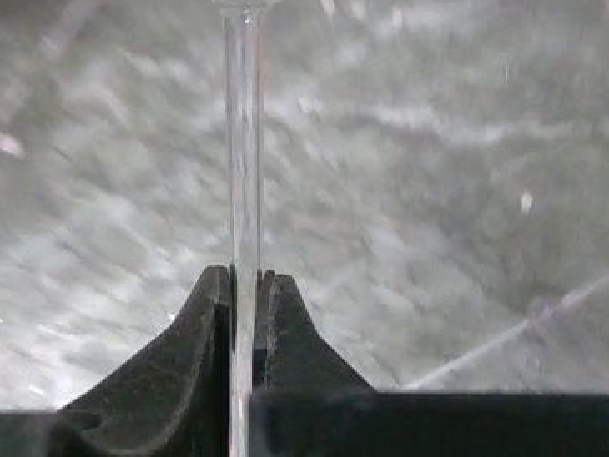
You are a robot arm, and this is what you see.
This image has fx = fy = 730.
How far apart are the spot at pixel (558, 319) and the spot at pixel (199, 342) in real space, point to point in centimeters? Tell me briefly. Close to 16.6 centimetres.
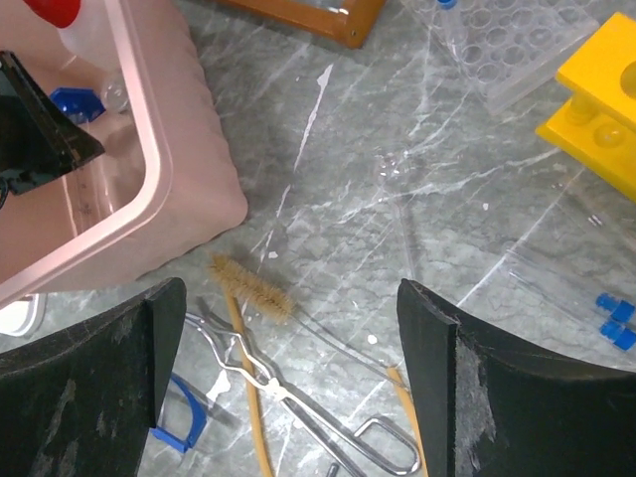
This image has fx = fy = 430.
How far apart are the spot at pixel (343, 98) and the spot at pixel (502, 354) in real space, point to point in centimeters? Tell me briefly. Close to 32.6 centimetres.
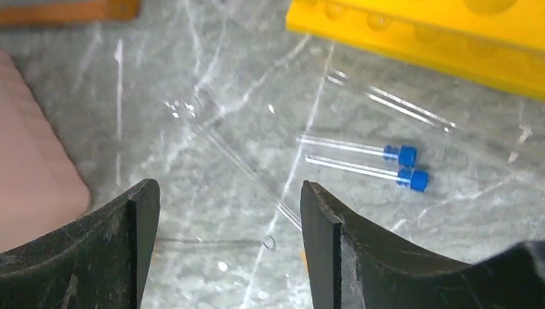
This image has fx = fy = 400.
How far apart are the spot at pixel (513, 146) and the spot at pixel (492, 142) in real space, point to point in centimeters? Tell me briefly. Close to 1.1 centimetres.
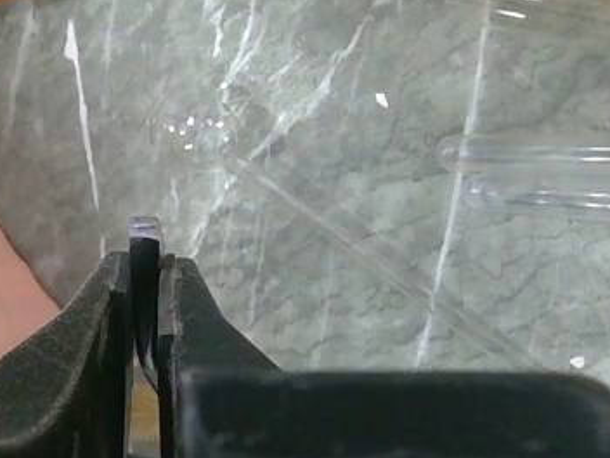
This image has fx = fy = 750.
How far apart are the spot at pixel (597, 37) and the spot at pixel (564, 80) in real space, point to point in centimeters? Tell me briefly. Close to 1.6 centimetres.
